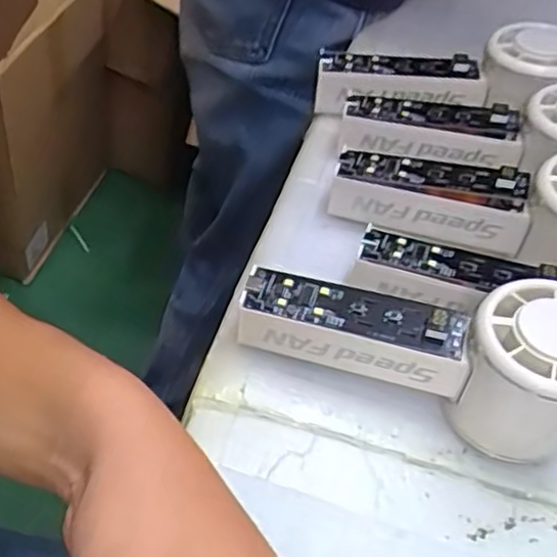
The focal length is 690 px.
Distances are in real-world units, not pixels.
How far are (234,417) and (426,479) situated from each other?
8.5cm

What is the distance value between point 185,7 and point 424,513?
47.4 cm

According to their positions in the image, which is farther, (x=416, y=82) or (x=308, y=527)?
(x=416, y=82)

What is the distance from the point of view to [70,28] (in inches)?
46.03

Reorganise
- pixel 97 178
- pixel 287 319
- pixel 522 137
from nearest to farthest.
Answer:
pixel 287 319 → pixel 522 137 → pixel 97 178

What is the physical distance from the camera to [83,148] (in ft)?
4.531

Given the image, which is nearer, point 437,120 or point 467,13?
point 437,120

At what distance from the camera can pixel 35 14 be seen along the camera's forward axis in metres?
1.047

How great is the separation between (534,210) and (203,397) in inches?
7.32

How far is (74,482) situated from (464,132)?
11.34 inches

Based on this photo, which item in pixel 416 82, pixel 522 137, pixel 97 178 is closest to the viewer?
pixel 522 137

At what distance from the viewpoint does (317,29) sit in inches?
20.64

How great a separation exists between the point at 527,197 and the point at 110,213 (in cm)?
115.0

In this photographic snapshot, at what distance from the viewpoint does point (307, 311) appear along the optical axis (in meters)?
0.297

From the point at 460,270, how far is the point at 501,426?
0.072 m

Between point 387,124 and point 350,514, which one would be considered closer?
point 350,514

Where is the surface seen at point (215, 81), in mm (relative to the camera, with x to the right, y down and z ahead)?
(-56, -168, 607)

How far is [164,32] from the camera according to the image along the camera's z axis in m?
1.151

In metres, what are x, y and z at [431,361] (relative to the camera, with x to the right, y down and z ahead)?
(0.062, 0.035, 0.290)

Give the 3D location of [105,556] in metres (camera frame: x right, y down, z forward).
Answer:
(-0.048, 0.078, 0.182)

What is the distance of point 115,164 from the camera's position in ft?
4.917

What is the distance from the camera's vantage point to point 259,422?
29.7 centimetres

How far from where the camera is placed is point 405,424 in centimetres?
30.5
